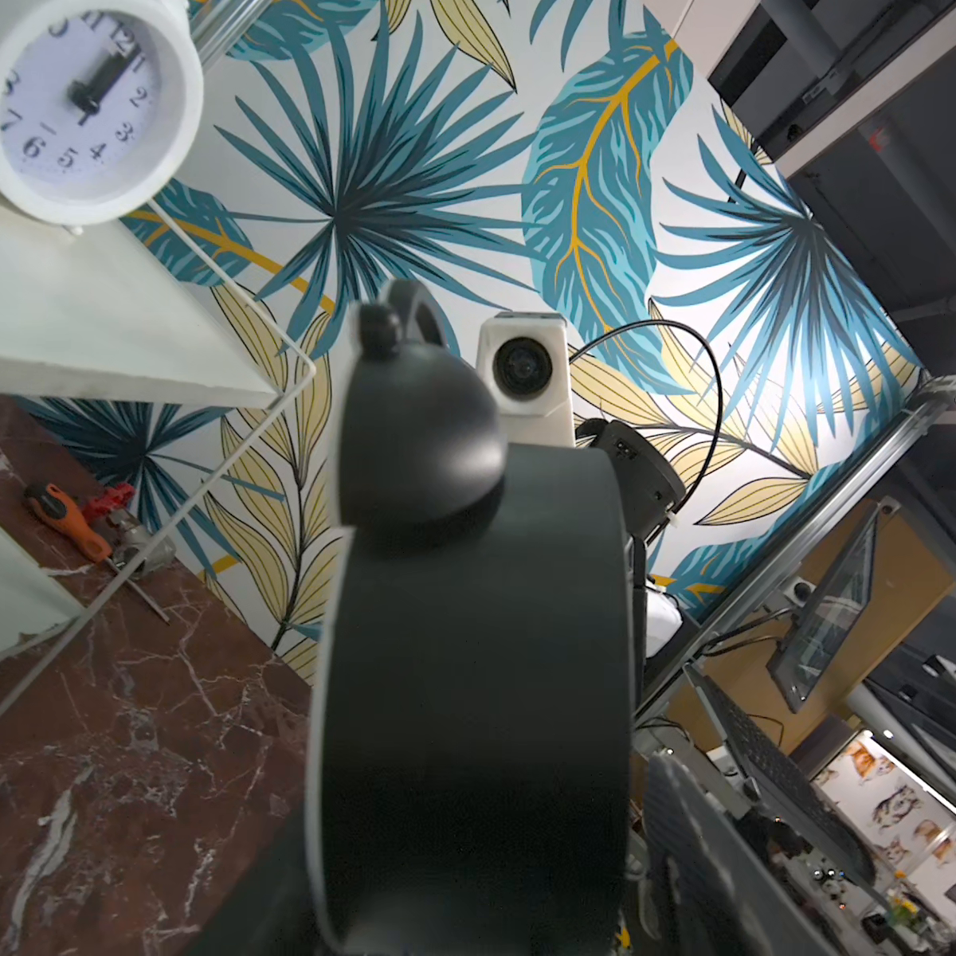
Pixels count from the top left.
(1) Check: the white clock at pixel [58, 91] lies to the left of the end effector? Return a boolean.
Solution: True
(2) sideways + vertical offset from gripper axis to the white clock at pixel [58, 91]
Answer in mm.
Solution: 156 mm to the left, 117 mm up.
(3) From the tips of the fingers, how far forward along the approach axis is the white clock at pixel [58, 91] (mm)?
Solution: Approximately 164 mm.
